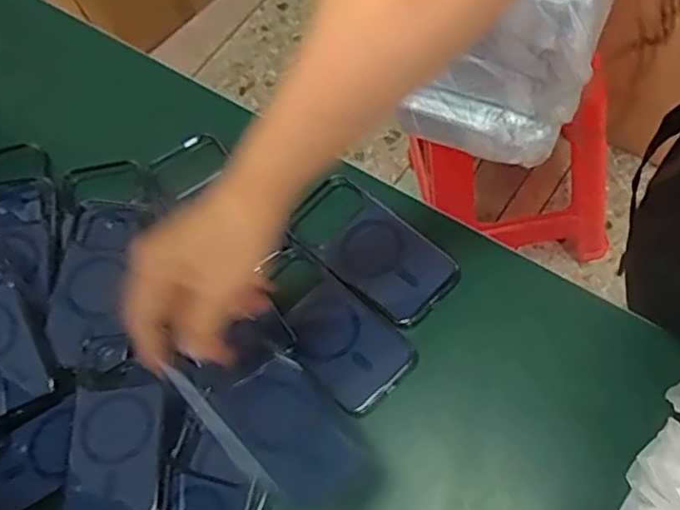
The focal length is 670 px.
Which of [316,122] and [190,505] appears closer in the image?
[316,122]

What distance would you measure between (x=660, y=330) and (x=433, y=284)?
19.1 centimetres

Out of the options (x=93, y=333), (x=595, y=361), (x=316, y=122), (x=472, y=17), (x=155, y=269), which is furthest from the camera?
(x=93, y=333)

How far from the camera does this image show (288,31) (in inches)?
73.70

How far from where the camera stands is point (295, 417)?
20.57 inches

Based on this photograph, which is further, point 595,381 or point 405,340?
point 405,340

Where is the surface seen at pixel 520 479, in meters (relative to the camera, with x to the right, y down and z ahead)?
(0.133, 0.168, 0.469)

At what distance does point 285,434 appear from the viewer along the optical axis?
0.516 m

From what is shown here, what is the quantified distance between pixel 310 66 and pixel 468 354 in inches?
10.08

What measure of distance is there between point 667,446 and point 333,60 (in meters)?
0.314

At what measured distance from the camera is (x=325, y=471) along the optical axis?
1.653 feet

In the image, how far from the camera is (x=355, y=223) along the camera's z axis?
592mm

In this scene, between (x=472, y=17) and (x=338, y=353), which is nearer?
(x=472, y=17)

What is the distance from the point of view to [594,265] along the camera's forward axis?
134.0 cm

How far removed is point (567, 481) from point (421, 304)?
0.611 feet

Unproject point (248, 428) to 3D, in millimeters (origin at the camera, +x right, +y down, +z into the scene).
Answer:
(-66, 132, 517)

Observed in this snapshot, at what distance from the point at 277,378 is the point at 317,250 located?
11.6cm

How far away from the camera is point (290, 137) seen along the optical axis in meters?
0.413

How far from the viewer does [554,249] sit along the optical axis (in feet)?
4.470

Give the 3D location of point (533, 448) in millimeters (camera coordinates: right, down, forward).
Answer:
(146, 147, 478)

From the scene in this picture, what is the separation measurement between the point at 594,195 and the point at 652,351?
2.715 ft

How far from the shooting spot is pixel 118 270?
62.5 cm

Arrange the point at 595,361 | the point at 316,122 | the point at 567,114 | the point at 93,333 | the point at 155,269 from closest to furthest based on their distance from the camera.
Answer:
the point at 316,122 → the point at 155,269 → the point at 595,361 → the point at 93,333 → the point at 567,114
